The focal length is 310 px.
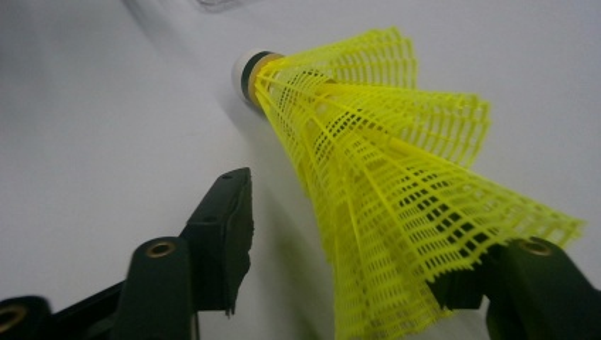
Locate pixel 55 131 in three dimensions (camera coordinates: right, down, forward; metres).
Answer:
(-0.115, -0.018, 0.145)

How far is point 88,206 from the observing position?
0.124 m

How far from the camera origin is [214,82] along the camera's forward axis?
0.166 meters

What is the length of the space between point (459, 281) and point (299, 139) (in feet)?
0.186

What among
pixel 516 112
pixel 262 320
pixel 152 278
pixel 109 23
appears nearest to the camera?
pixel 152 278

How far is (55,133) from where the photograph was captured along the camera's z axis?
0.144 metres

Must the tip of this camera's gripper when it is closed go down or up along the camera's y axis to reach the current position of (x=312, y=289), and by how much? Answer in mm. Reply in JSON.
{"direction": "down", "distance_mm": 36}

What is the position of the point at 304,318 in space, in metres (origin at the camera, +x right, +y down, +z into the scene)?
(0.001, 0.050, 0.103)

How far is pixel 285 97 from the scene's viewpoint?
0.338 ft

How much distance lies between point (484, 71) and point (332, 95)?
5.21 inches

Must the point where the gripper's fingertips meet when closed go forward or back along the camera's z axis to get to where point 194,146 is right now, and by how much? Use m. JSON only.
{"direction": "forward", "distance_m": 0.030}

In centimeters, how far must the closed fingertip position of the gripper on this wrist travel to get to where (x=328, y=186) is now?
2.6

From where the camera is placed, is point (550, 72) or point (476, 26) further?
point (476, 26)

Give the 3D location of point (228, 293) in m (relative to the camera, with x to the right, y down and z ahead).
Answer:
(-0.015, 0.027, 0.067)

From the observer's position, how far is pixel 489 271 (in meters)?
0.064

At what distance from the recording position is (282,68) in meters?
0.112

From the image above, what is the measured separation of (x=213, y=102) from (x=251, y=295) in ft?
0.320

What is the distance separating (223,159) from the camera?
0.138m

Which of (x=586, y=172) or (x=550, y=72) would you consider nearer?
(x=586, y=172)

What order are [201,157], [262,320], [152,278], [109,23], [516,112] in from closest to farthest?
1. [152,278]
2. [262,320]
3. [201,157]
4. [516,112]
5. [109,23]

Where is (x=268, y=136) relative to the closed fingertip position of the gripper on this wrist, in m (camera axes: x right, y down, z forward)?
(-0.024, -0.022, 0.034)

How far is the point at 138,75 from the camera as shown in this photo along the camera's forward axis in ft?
0.550

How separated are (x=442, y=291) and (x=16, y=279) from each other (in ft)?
0.449

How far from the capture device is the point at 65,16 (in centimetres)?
19.7

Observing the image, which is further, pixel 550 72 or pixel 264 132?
pixel 550 72

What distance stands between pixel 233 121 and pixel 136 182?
51mm

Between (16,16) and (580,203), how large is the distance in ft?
1.066
